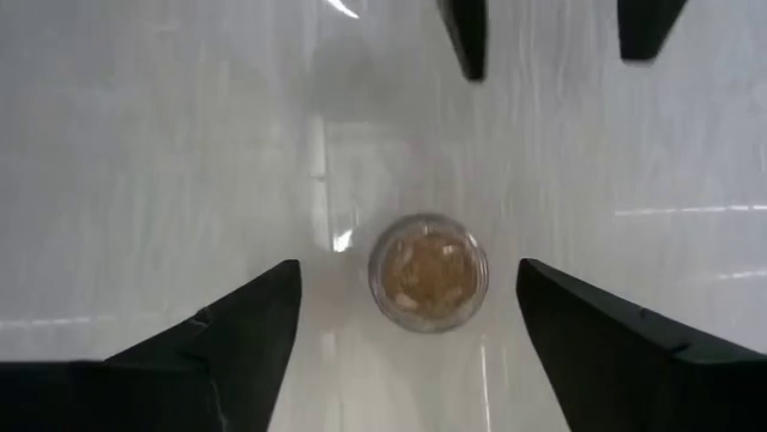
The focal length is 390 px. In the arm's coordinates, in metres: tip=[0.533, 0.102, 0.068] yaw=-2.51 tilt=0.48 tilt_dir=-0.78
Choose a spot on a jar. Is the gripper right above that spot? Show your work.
Jar: at (428, 273)
Where the gripper would land: (418, 279)
Error right in the image ≈ 0.004 m
Error up in the image ≈ 0.002 m
Image right, in the arm's axes = (cos(yaw), sin(yaw)) = (cos(-2.51), sin(-2.51)) = (-0.807, -0.590)
Image up, in the arm's axes = (-sin(yaw), cos(yaw)) = (0.590, -0.807)
Move = error right · image right + error up · image up = 0.004 · (-0.807, -0.590) + 0.002 · (0.590, -0.807) = (-0.002, -0.004) m
Target = tip + move = (0.533, 0.102) + (-0.002, -0.004) = (0.531, 0.098) m
Distance to move = √((-0.002)² + (-0.004)²) = 0.004 m
Lined up (within 0.02 m)? 0.004 < 0.02, so yes
